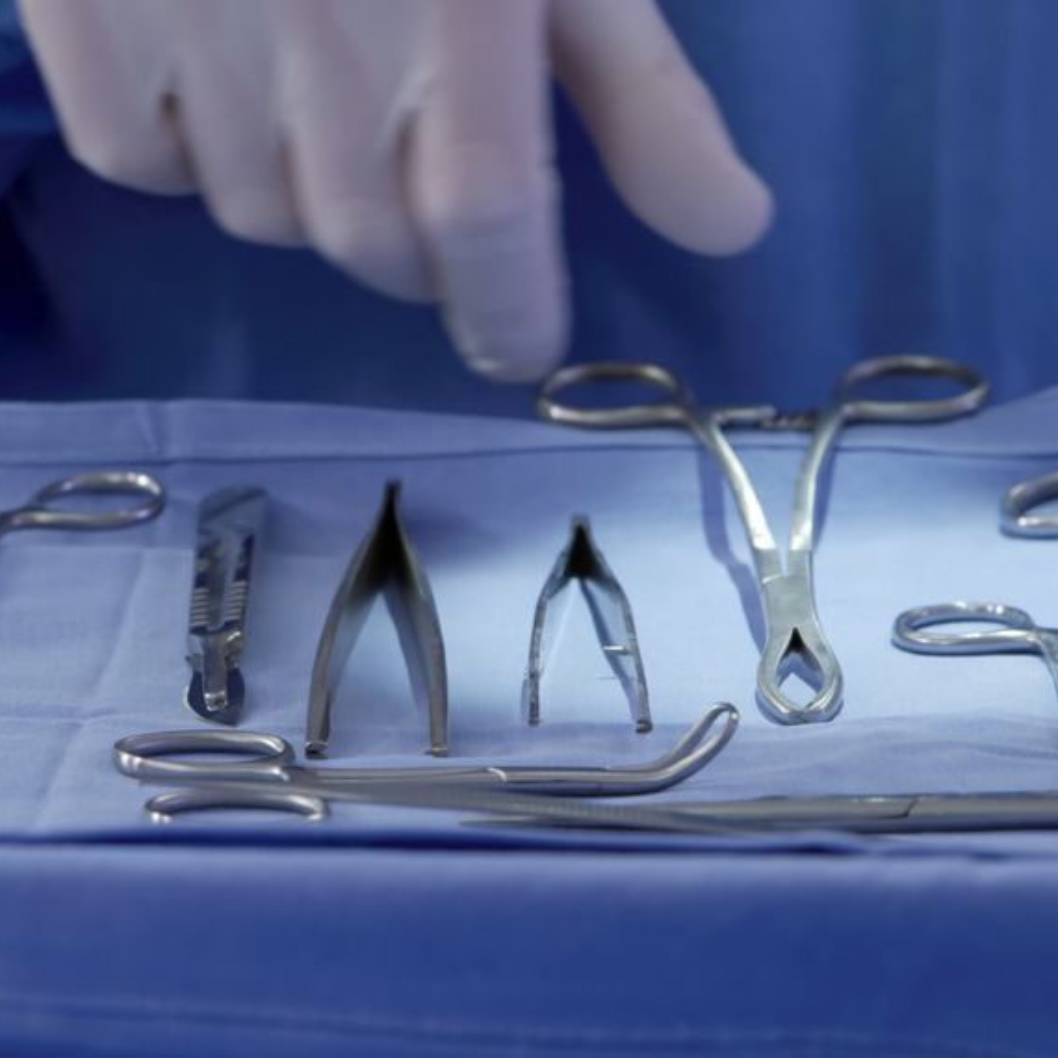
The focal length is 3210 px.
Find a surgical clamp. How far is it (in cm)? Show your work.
Position in the image: (763, 550)
Opposite edges: (656, 366), (836, 713)
Apparent size = √((836 - 656)² + (713 - 366)²) = 391 px
True size ≈ 8.0 cm
Depth = focal length · true size / apparent size = 3210 · 8.0 / 391 = 65.7 cm
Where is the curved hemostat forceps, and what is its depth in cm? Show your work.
Position in the image: (405, 787)
Opposite edges: (117, 763), (706, 763)
Apparent size = 706 - 117 = 589 px
True size ≈ 10.1 cm
Depth = focal length · true size / apparent size = 3210 · 10.1 / 589 = 55.0 cm
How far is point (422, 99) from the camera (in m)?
0.61
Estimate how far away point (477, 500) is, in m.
0.68
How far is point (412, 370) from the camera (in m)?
0.80
